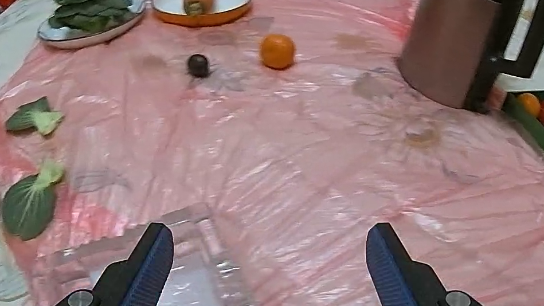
Question: What should the robot do to move the dark round fruit at (199, 67) to where the orange at (276, 51) is? Give the distances along the camera's left/right, up/down and forward/back.
Answer: Right by 3.6 inches, up by 0.9 inches, forward by 0.6 inches.

Question: Does the orange at (276, 51) come in wider than 3 inches?
Answer: No.

